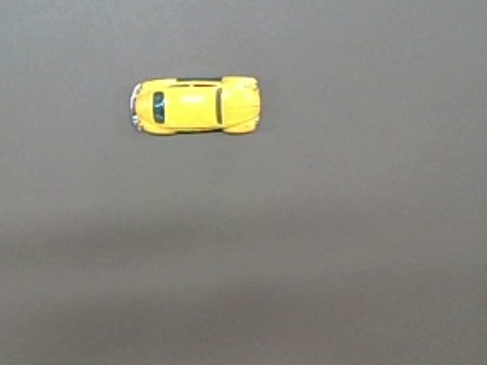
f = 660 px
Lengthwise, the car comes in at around 4 in.
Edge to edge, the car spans 2 in.
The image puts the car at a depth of 21 in.
